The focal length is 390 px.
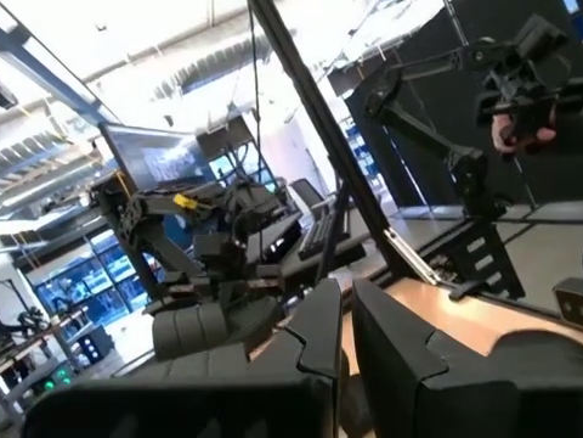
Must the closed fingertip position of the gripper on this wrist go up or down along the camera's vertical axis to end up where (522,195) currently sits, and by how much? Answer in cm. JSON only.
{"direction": "up", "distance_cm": 21.0}

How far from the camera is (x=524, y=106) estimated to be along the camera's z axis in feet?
1.917

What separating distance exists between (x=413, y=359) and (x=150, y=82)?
16.355 feet

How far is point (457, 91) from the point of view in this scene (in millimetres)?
3087

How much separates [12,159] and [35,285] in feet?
5.070

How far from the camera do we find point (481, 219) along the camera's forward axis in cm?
86.2

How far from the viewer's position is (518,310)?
507 millimetres

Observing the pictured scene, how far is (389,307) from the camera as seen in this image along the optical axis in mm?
84

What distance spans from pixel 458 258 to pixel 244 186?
1.707 feet

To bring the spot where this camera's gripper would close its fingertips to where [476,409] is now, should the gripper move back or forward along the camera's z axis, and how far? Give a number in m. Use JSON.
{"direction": "back", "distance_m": 0.069}

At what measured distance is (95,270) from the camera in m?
5.014

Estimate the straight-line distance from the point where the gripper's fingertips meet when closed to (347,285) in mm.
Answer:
846

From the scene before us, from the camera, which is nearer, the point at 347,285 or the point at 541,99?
the point at 541,99

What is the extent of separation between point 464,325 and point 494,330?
52 mm

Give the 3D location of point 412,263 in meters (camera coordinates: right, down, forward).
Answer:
(0.239, 0.087, 0.765)

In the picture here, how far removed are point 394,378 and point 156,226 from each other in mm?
787

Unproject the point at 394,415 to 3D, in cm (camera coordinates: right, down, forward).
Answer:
(1.8, 3.5, 6.9)

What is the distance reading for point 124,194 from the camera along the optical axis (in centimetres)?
132.4

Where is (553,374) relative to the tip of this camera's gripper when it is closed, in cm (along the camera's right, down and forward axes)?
(19.3, 10.2, 19.0)

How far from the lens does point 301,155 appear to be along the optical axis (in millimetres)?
4959

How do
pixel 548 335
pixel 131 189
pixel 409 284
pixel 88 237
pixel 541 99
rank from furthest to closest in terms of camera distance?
pixel 88 237 > pixel 131 189 > pixel 409 284 > pixel 541 99 > pixel 548 335

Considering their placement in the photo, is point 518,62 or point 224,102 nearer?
point 518,62

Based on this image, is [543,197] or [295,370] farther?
[543,197]

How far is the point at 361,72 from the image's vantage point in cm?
506.9

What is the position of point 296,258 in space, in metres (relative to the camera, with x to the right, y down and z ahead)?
(0.018, 0.121, 1.207)

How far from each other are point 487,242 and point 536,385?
925mm

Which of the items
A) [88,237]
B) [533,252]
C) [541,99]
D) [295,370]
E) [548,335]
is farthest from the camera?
[88,237]
